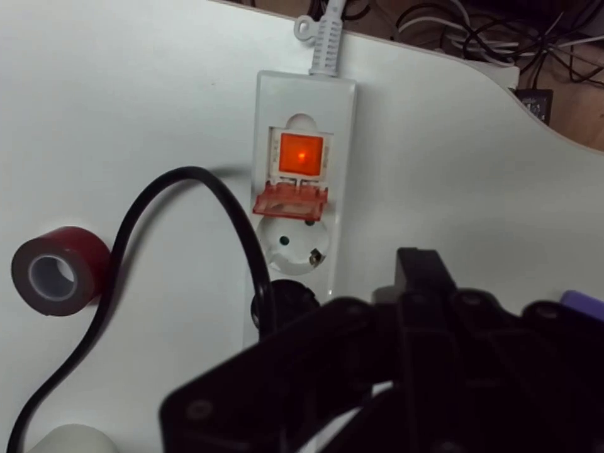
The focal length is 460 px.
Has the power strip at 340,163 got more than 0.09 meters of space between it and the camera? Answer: Yes.
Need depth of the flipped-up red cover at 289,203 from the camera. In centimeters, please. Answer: 22.5 centimeters, roughly.
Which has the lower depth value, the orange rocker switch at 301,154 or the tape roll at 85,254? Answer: The orange rocker switch, by the look of it.
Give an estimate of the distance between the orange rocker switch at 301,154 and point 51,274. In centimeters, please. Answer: Looks like 17.4 centimeters.
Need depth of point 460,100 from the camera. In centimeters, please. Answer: Its depth is about 25.1 centimeters.
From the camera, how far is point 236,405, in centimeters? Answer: It's 8.8 centimeters away.
